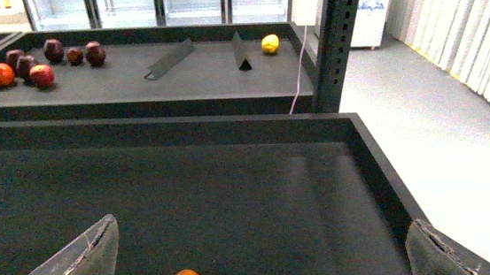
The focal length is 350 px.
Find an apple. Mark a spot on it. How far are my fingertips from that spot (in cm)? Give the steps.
Where the fingertips would meet: at (260, 231), depth ≈ 10.0 cm
Apple: at (41, 72), depth ≈ 117.5 cm
Ahead = object depth - fingertip depth = 117.5 - 10.0 = 107.5 cm
Right of the fingertips ≈ -65.2 cm
Down from the fingertips ≈ -28.8 cm
Straight-line distance = sqrt(ahead^2 + right^2 + down^2) = sqrt(107.5^2 + (-65.2)^2 + (-28.8)^2) = 129.0 cm
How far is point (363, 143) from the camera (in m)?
0.76
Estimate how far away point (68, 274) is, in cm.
7.4
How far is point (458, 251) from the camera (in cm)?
8.2
